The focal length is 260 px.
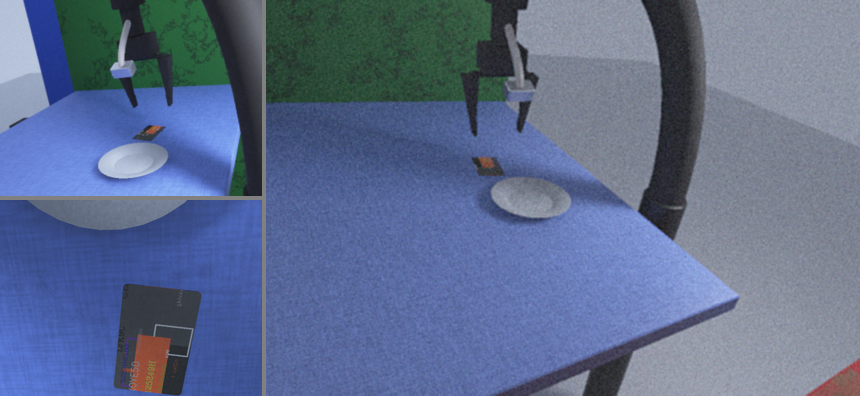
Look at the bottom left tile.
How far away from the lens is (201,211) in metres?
0.165

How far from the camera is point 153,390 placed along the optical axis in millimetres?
203

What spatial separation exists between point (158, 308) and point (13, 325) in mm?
109

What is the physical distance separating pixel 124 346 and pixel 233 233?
107mm

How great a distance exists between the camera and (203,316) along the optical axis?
0.185 metres

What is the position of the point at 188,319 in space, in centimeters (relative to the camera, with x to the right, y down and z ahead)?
(4.1, 1.5, 18.5)

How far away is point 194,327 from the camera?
187 mm

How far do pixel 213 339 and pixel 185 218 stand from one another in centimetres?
8.7

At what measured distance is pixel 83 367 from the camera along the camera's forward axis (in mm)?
201

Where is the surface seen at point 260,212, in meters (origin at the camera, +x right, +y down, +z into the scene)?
(0.079, -0.052, 0.164)

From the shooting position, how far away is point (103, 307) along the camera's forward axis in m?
0.186

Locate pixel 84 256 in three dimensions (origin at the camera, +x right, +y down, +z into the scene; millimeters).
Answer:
(-31, -28, 176)

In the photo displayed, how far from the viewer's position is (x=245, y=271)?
0.573 feet

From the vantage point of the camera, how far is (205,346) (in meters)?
0.191

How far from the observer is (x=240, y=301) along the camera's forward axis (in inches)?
7.10
